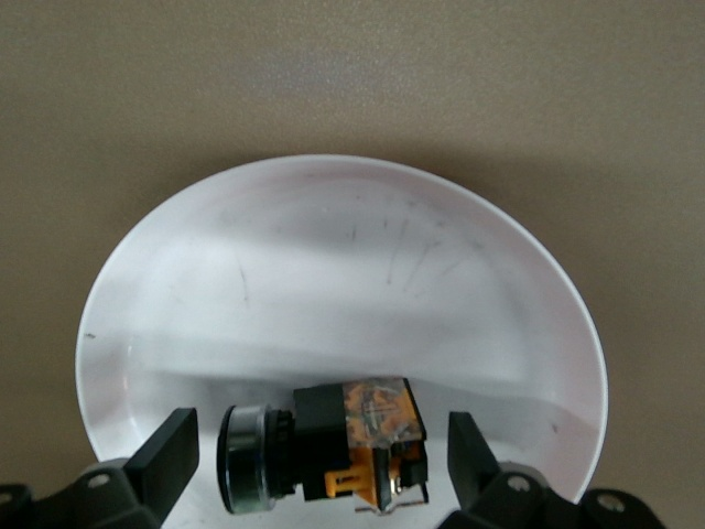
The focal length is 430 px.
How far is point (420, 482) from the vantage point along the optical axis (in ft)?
0.46

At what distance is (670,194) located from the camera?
0.14 meters

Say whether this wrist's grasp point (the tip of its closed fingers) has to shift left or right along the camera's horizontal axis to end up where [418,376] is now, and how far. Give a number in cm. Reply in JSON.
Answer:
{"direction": "right", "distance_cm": 3.4}

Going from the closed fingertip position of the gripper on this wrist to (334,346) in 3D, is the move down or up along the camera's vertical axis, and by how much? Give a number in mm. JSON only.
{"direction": "up", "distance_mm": 30}

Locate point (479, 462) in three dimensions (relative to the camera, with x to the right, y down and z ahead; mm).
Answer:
(34, 54, 116)

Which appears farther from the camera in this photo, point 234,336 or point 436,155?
point 234,336

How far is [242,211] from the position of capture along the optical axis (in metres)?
0.14

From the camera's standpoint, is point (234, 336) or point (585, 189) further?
point (234, 336)

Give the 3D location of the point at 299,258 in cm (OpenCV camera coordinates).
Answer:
(-2.0, -0.3, 14.9)

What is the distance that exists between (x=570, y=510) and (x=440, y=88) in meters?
0.12

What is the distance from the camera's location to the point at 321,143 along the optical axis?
0.14 metres

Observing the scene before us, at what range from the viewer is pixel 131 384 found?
165mm

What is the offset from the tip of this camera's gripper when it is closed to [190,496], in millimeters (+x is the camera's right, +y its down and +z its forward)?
(-60, 39, 17)

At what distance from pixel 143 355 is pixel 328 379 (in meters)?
0.07

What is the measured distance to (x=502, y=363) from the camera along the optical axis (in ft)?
0.51

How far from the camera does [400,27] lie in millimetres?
127

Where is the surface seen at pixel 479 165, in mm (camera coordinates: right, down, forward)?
(40, -33, 138)

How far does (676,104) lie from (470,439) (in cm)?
11.9

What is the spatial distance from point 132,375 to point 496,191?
0.494ft

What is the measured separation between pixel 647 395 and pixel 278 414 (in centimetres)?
13.6

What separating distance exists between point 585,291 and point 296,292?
4.00 inches

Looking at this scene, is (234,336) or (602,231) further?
(234,336)

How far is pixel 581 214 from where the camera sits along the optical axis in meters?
0.14

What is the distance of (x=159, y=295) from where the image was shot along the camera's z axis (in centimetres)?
15.5

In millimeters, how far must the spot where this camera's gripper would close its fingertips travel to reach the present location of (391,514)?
54
